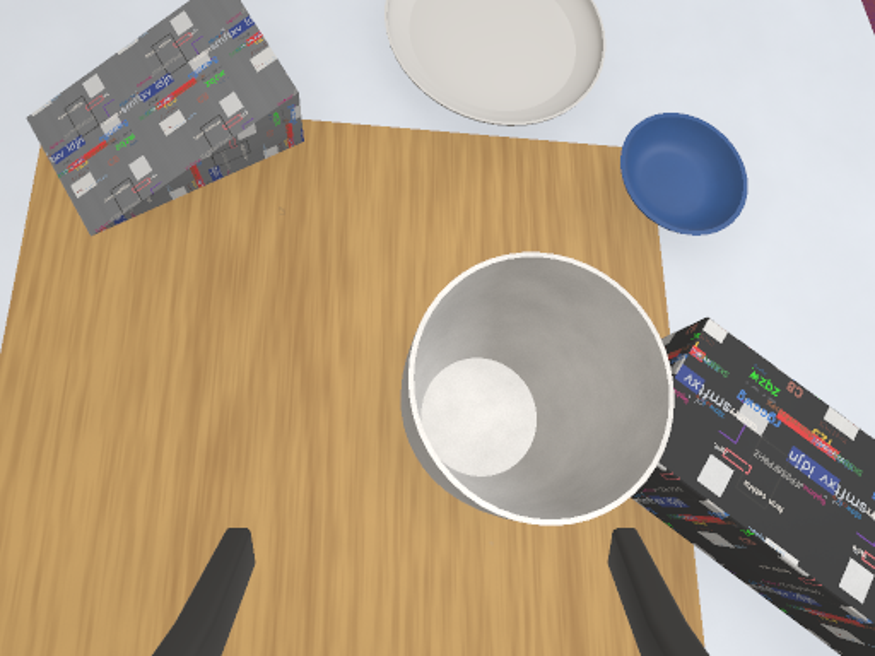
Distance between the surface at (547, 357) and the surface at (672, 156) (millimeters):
175
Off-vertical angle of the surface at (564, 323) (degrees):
6
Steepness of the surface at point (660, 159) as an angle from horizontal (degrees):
1
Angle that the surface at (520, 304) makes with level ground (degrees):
83
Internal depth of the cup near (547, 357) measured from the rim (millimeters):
105
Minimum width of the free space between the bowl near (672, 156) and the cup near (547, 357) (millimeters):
113
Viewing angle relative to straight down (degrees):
18
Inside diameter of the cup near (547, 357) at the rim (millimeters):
94
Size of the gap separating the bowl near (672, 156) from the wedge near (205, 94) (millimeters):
186
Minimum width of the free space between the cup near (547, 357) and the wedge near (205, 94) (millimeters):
141
